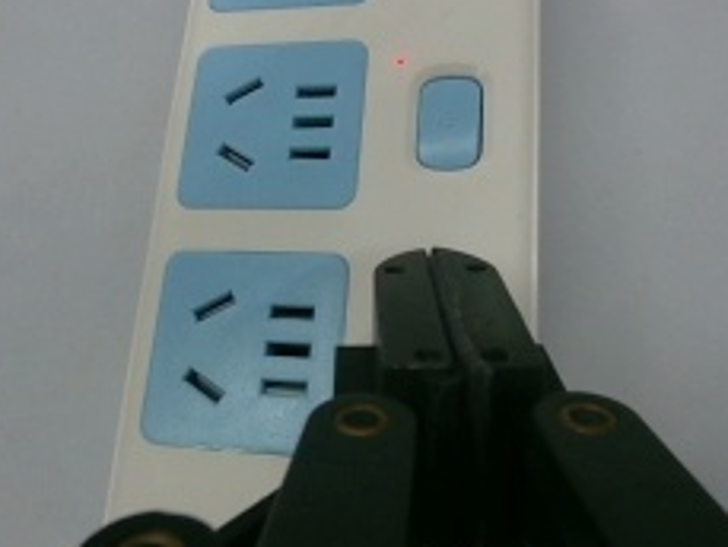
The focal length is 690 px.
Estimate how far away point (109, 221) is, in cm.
16.4
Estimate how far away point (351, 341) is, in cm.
11.3
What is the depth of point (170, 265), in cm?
12.4
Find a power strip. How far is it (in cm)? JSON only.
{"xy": [354, 138], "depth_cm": 12.5}
